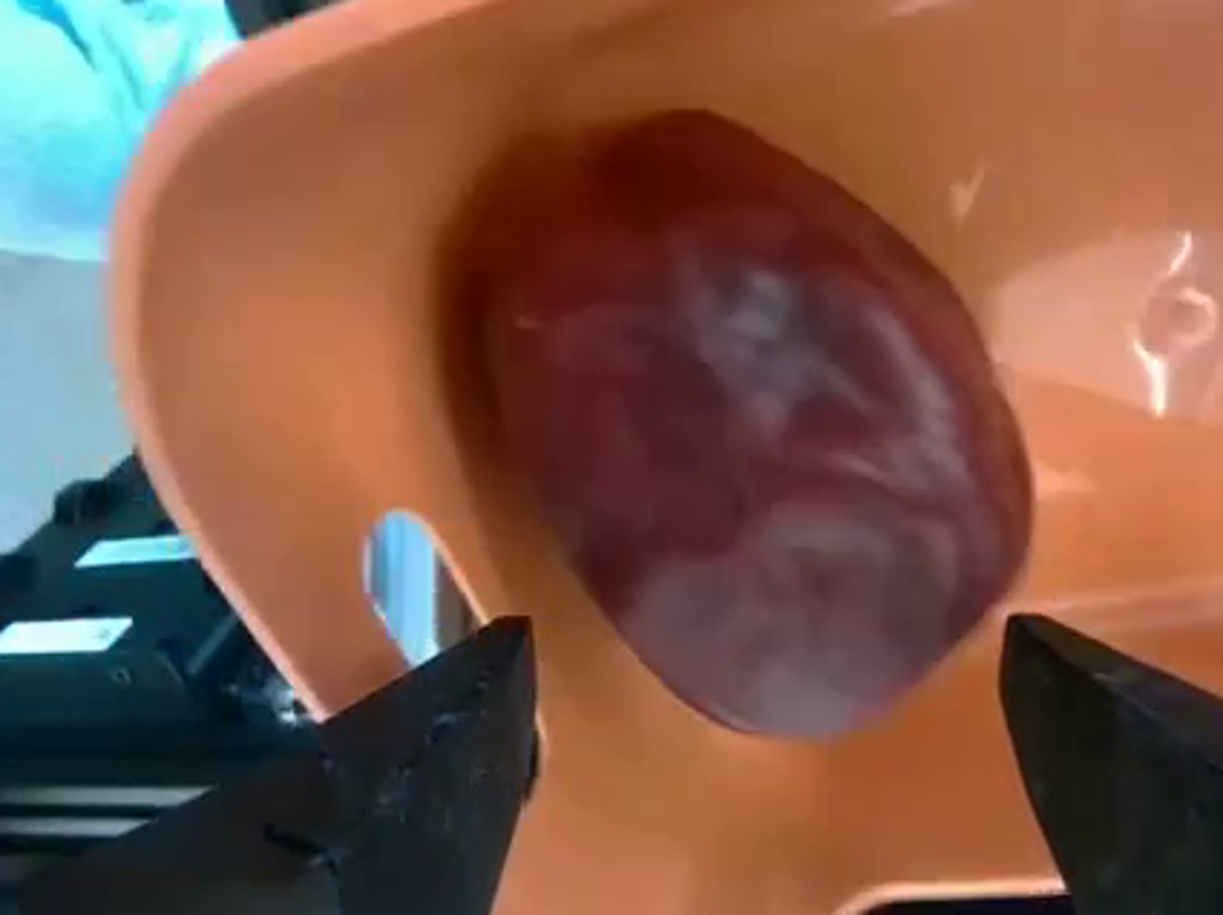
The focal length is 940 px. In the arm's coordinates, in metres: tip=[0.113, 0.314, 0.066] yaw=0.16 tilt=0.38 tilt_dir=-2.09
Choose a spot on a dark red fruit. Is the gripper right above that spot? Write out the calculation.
Dark red fruit: at (752, 456)
Going straight down, the gripper lands at: (805, 560)
Offset right in the image ≈ -0.009 m
Offset up in the image ≈ 0.015 m
Image right, in the arm's axes = (cos(yaw), sin(yaw)) = (cos(0.16), sin(0.16)) = (0.987, 0.159)
Image up, in the arm's axes = (-sin(yaw), cos(yaw)) = (-0.159, 0.987)
Move = offset right * image right + offset up * image up = -0.009 * (0.987, 0.159) + 0.015 * (-0.159, 0.987) = (-0.011, 0.013) m
New position = tip + move = (0.113, 0.314) + (-0.011, 0.013) = (0.102, 0.327) m
Length of the move = sqrt((-0.011)^2 + 0.013^2) = 0.017 m
Lined up (within 0.02 m)? 0.017 < 0.02, so yes
